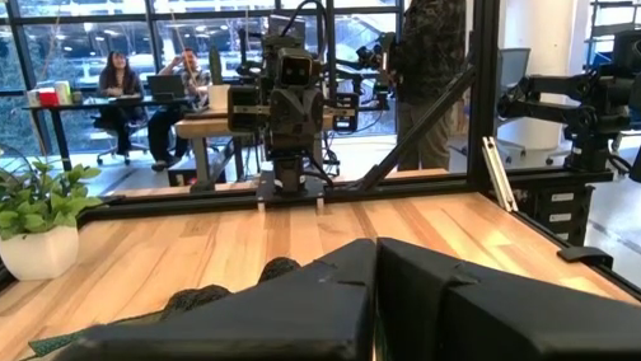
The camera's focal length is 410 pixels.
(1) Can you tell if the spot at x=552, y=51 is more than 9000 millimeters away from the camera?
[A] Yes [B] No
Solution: B
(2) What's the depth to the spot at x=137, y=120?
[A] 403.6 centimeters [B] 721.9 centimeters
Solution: A
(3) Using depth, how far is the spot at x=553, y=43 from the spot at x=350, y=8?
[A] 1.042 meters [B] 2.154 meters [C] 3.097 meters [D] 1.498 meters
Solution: B
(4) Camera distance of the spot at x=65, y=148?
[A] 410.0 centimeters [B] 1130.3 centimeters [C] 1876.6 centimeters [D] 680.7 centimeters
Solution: A
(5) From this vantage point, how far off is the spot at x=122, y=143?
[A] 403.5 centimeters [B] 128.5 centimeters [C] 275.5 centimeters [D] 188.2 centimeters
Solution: A
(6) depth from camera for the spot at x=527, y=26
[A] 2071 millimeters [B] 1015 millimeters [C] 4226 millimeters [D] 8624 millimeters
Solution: C
